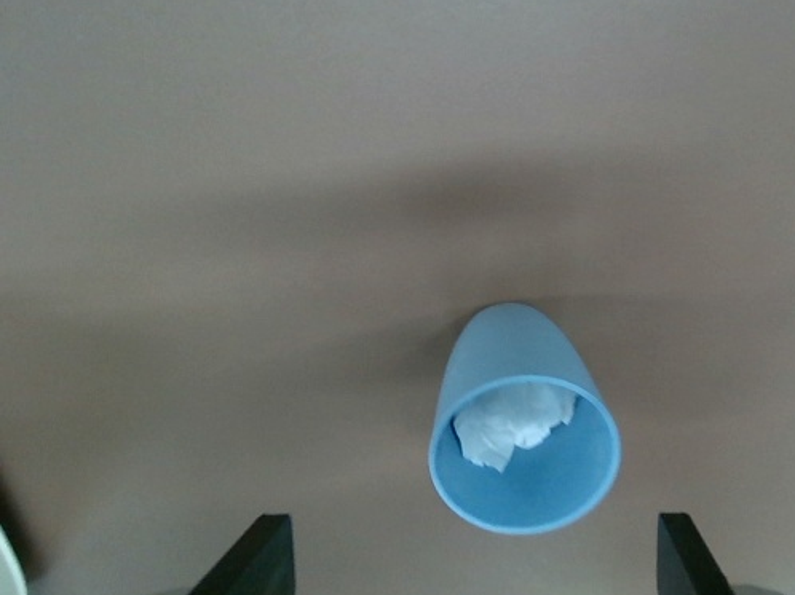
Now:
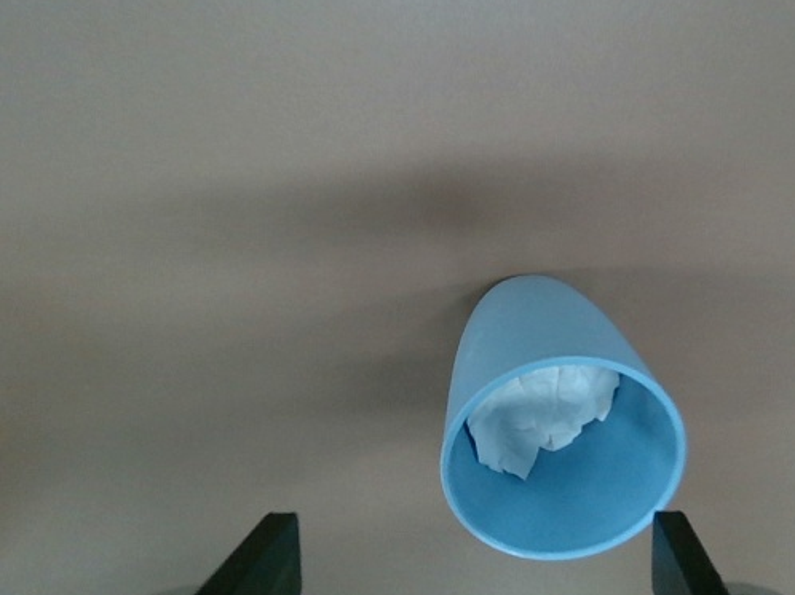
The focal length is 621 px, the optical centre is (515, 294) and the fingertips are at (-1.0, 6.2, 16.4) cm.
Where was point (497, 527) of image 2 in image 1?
[476, 507]
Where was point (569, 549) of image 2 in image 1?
[533, 525]
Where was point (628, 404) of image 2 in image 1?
[584, 412]
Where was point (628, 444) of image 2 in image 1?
[581, 445]
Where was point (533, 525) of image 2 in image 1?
[506, 506]
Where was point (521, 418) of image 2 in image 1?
[499, 422]
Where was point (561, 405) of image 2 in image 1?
[532, 412]
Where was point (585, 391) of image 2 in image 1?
[551, 400]
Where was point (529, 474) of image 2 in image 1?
[505, 467]
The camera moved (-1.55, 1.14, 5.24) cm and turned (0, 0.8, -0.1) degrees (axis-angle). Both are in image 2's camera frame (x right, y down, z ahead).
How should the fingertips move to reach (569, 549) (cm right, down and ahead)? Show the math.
In image 1: (533, 525)
Lens distortion: small
With the camera's turn undone = (533, 525) rotated by (0, -0.8, 0.1) degrees = (524, 525)
Shift in x = 524 - 569 = -45 px
Pixels from centre = 524 - 515 = 9 px
Depth = (focal length * move right - pixels from centre * move ahead) / shift = (621 * (-1.55) - 9 * 5.24) / (-45) = (-962.55 - 47.16) / (-45) = -1009.71 / (-45) = 22.4 cm
Right of the camera = (x - centre x) * depth / focal length = (569 - 515) * 22.4 / 621 = 1.9 cm
Down from the camera = (y - centre y) * depth / focal length = (549 - 294) * 22.4 / 621 = 9.2 cm
From the fingertips = (right, down, depth) - fingertips = (1.9, 9.2, 22.4) - (-1.0, 6.2, 16.4) = (2.9, 3.0, 6.0) cm
Is that point where the fingertips would close? no
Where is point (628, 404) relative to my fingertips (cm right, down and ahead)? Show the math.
In image 1: (584, 412)
Lens distortion: small
With the camera's turn undone = (584, 412) rotated by (0, -0.8, 0.1) degrees = (575, 412)
Shift in x = 575 - 628 = -53 px
Pixels from centre = 575 - 515 = 60 px
Depth = (focal length * move right - pixels from centre * move ahead) / shift = (621 * (-1.55) - 60 * 5.24) / (-53) = (-962.55 - 314.4) / (-53) = -1276.95 / (-53) = 24.1 cm
Right of the camera = (x - centre x) * depth / focal length = (628 - 515) * 24.1 / 621 = 4.4 cm
Down from the camera = (y - centre y) * depth / focal length = (404 - 294) * 24.1 / 621 = 4.3 cm
From the fingertips = (right, down, depth) - fingertips = (4.4, 4.3, 24.1) - (-1.0, 6.2, 16.4) = (5.4, -1.9, 7.7) cm
Is that point where the fingertips would close? no
